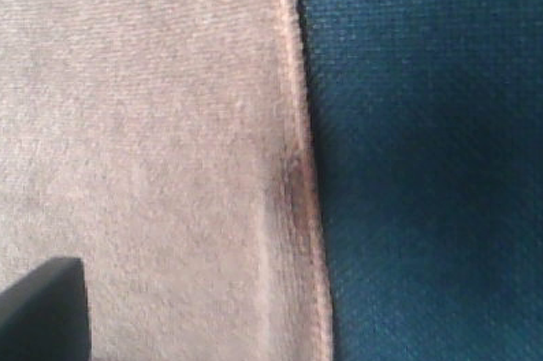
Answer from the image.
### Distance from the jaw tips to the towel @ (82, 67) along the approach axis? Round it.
7 centimeters.

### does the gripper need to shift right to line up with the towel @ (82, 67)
No.

